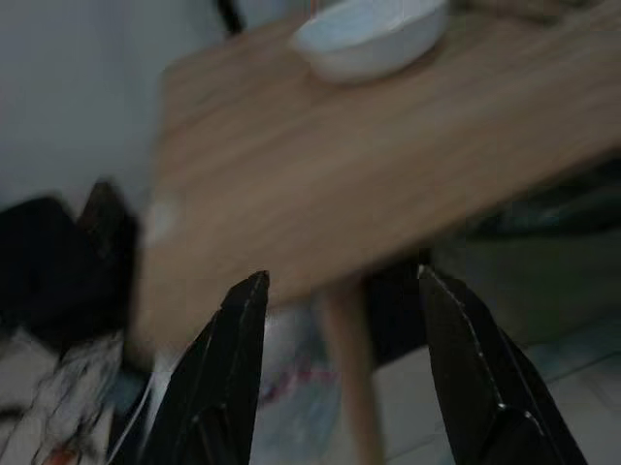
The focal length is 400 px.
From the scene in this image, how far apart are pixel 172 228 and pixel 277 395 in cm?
68.2

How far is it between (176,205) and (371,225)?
6.78 inches

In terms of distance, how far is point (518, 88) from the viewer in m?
0.291

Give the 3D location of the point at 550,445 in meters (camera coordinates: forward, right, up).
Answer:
(0.062, 0.037, -0.034)

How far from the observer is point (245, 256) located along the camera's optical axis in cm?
24.4

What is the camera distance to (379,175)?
26.4cm

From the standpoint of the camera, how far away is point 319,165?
0.298 metres

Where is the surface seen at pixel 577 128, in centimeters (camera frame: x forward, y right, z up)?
(24.0, 16.2, 6.2)

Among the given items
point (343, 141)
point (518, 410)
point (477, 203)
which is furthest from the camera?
point (343, 141)

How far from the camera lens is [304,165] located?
0.304m

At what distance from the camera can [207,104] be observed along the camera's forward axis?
0.493 m

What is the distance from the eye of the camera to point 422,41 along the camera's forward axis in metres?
0.365

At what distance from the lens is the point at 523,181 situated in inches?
8.65

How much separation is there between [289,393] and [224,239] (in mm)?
722

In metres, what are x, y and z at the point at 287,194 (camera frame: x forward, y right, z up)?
(0.281, -0.018, 0.025)

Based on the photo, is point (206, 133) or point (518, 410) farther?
point (206, 133)

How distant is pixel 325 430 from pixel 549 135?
2.512ft

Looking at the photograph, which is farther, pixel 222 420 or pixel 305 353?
pixel 305 353

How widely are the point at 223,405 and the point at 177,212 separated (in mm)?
268

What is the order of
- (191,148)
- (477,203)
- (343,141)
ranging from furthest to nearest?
1. (191,148)
2. (343,141)
3. (477,203)

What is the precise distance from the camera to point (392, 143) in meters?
0.288

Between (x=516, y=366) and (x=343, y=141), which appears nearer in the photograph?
(x=516, y=366)

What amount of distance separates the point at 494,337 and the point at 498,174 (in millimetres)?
177
